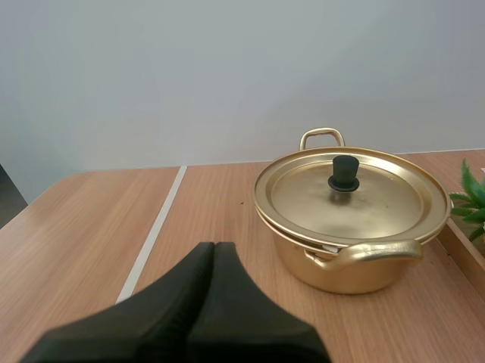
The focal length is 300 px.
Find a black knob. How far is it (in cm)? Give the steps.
Location: (344, 181)
Edges: (343, 155), (343, 191)
Span in pixels = 191 − 155 = 36 px
Physical span ≈ 3.3 cm
Distance = focal length × physical span / span in pixels = 300 × 3.3 / 36 = 27.5 cm
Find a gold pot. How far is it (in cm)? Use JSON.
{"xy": [349, 234], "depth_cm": 22.4}
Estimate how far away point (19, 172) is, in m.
0.534
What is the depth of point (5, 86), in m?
0.443
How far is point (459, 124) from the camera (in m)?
0.444
